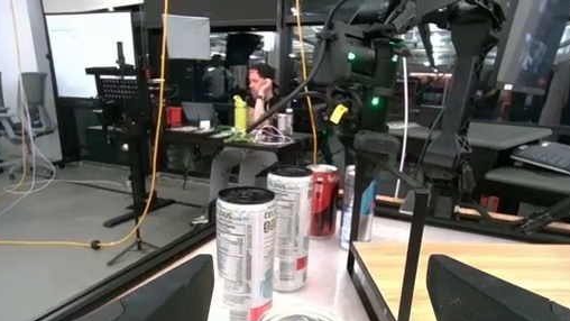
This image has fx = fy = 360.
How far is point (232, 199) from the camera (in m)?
0.337
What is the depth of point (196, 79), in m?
3.555
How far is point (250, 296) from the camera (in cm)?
35.4
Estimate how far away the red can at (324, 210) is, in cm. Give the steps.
Physical size ≈ 12.8 cm
Opposite edges: (324, 165), (325, 237)
Apparent size = √((325 - 324)² + (237 - 165)²) = 72 px
Distance from the camera = focal length · physical size / apparent size = 360 · 12.8 / 72 = 64.0 cm
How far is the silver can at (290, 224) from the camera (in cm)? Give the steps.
Physical size ≈ 16.2 cm
Opposite edges: (290, 166), (290, 291)
Apparent size = 291 - 166 = 125 px
Distance from the camera = focal length · physical size / apparent size = 360 · 16.2 / 125 = 46.7 cm
